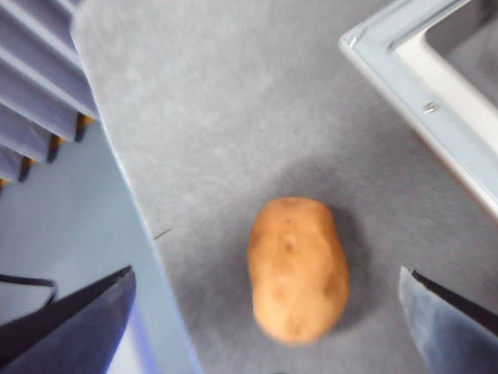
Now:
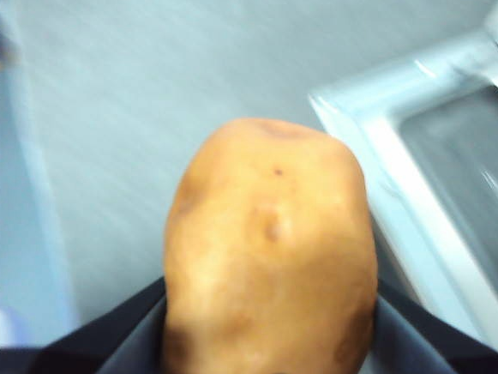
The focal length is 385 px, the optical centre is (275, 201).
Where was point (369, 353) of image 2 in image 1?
on the gripper
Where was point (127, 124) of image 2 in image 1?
[205, 120]
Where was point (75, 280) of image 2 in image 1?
[180, 261]
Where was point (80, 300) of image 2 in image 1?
[187, 278]
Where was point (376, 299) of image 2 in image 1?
on the gripper
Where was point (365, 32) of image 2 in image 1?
out of view
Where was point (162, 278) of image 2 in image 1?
on the gripper
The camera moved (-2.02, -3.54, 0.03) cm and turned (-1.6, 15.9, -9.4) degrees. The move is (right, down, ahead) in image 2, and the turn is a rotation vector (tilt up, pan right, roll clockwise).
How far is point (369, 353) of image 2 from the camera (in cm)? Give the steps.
Match in image 1: it moves with the camera, so can't triangulate
Estimated depth: about 11.7 cm
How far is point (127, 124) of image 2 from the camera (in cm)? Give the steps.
Match in image 1: (205, 120)
Lens distortion: small
Without the rotation = (205, 120) rotated by (1.6, -15.9, 9.4) degrees = (102, 80)
Disparity in y = 80 - 124 = -44 px
Pixels from centre = 80 - 201 = -121 px
Depth = (focal length * move down - pixels from centre * move ahead) / disparity = (385 * (-3.54) - (-121) * 0.03) / (-44) = (-1362.9 - (-3.63)) / (-44) = -1359.27 / (-44) = 30.9 cm
